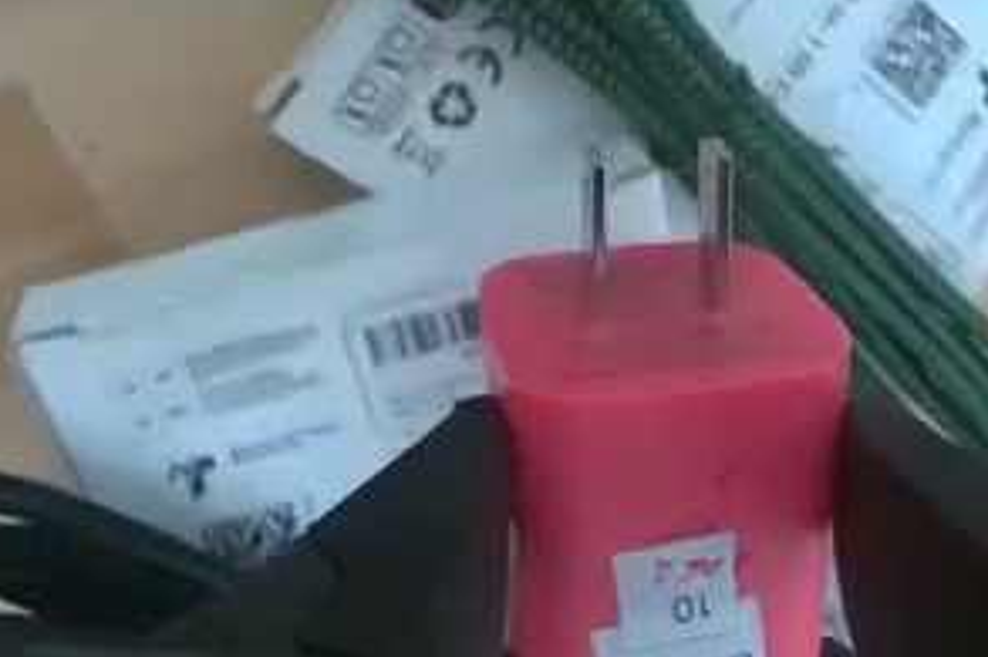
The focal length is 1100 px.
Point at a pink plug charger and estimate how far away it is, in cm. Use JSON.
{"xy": [665, 345], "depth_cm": 10.0}
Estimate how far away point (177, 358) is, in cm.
13.7
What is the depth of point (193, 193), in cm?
15.7
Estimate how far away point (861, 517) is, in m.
0.094
